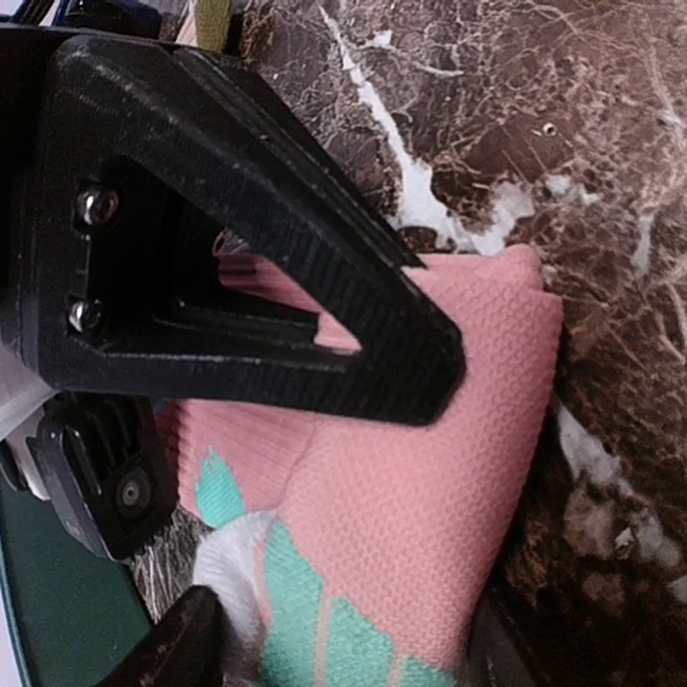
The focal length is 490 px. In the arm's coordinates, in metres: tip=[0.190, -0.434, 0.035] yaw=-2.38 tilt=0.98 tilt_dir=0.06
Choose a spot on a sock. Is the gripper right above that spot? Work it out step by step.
Sock: pixel (348, 558)
Spot straight below the gripper: (345, 605)
Gap right in the picture ~ 0.012 m
Gap up in the picture ~ 0.016 m
Picture right, in the arm's axes = (cos(yaw), sin(yaw)) = (cos(-2.38), sin(-2.38)) = (-0.724, -0.690)
Picture up, in the arm's axes = (-sin(yaw), cos(yaw)) = (0.690, -0.724)
Move = gap right * picture right + gap up * picture up = 0.012 * (-0.724, -0.690) + 0.016 * (0.690, -0.724) = (0.002, -0.020) m
Target = tip + move = (0.190, -0.434) + (0.002, -0.020) = (0.192, -0.454) m
Distance to move = sqrt(0.002**2 + (-0.020)**2) = 0.02010 m
Lined up (within 0.02 m)? 0.02010 >= 0.02, so no
